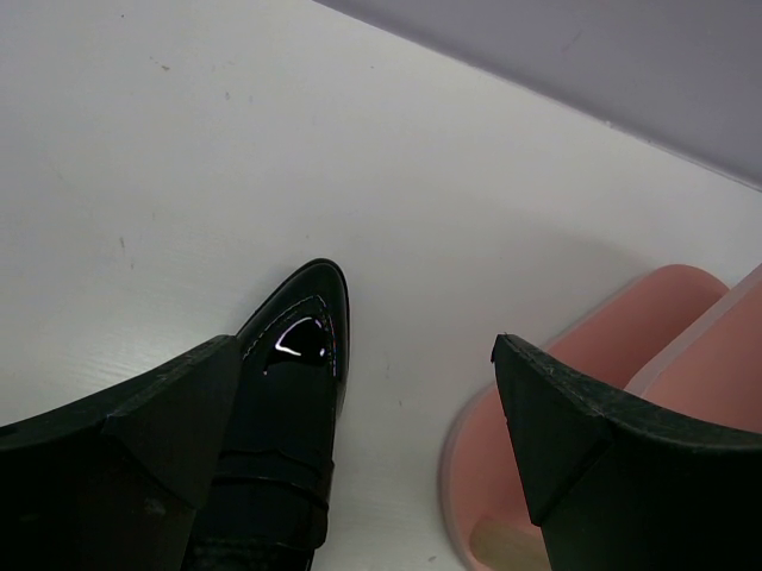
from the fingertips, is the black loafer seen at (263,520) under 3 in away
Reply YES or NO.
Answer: NO.
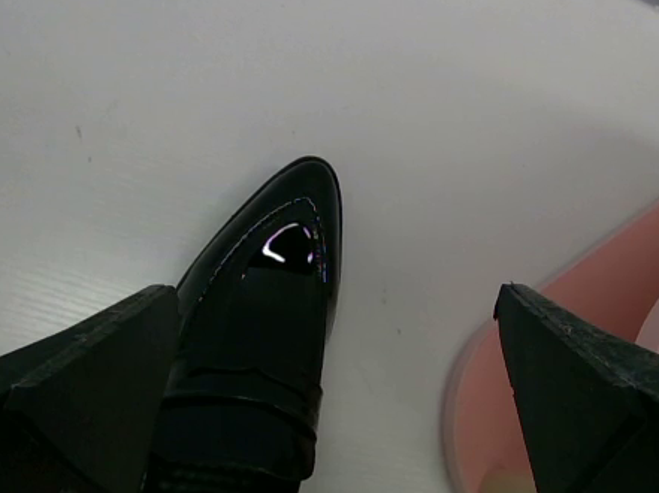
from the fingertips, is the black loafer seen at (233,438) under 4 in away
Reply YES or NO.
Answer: NO.
